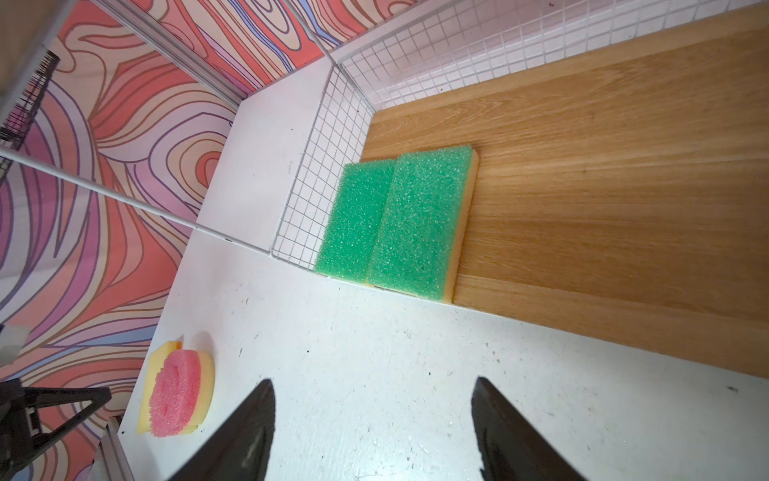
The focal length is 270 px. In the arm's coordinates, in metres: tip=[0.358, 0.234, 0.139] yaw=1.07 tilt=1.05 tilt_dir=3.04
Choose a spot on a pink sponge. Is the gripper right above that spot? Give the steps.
Pink sponge: at (177, 385)
Going straight down, the gripper lands at: (473, 389)
Error right in the picture ≈ -0.387 m
Error up in the picture ≈ -0.002 m
Picture right, in the arm's axes = (cos(yaw), sin(yaw)) = (cos(1.07), sin(1.07)) = (0.480, 0.877)
Picture up, in the arm's axes = (-sin(yaw), cos(yaw)) = (-0.877, 0.480)
Move = error right × picture right + error up × picture up = -0.387 × (0.480, 0.877) + (-0.002) × (-0.877, 0.480) = (-0.184, -0.340) m
New position = tip + move = (0.358, 0.234) + (-0.184, -0.340) = (0.174, -0.106) m
Distance to move = √((-0.184)² + (-0.340)²) = 0.387 m
Lined up (within 0.02 m)? 0.387 ≥ 0.02, so no
